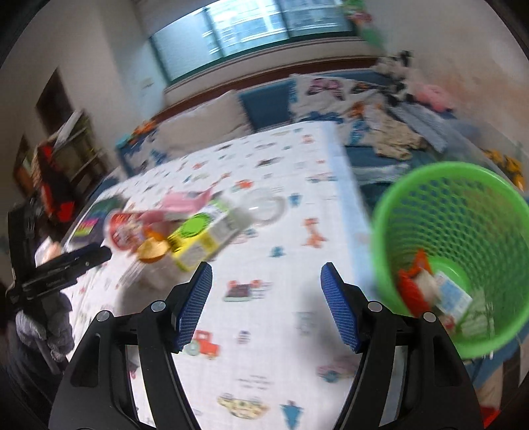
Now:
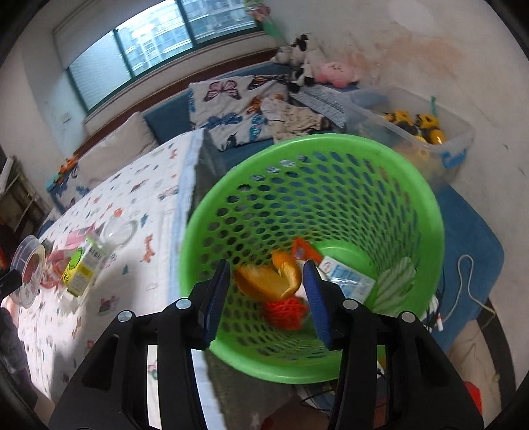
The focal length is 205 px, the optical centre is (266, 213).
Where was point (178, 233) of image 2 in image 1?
[355, 222]
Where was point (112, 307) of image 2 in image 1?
[255, 294]
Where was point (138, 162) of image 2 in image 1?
[253, 138]
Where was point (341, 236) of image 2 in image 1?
[451, 254]
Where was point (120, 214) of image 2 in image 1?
[248, 186]
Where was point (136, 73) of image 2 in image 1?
[226, 53]
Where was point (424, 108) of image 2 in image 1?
[510, 151]
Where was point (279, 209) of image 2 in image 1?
[424, 219]
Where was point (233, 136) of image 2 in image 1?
hidden
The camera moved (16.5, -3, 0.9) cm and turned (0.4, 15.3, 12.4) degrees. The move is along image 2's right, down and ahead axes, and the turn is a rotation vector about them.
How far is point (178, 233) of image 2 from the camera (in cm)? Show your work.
Match in image 1: (355, 222)
Lens distortion: too large to triangulate
Estimated depth ≈ 25.9 cm
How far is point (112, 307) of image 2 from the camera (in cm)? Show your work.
Match in image 1: (255, 294)
Lens distortion: too large to triangulate
Estimated depth ≈ 20.1 cm
